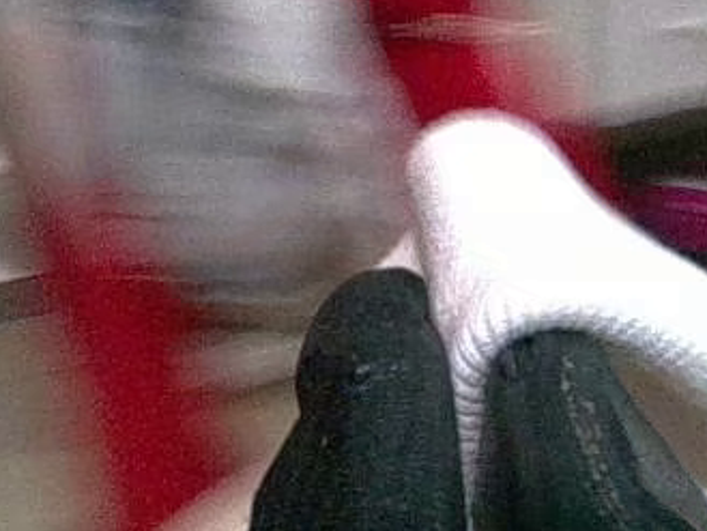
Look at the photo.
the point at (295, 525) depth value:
63 millimetres.
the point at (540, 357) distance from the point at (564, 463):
11 millimetres.
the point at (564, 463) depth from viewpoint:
64 millimetres.
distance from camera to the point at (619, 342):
78 millimetres.
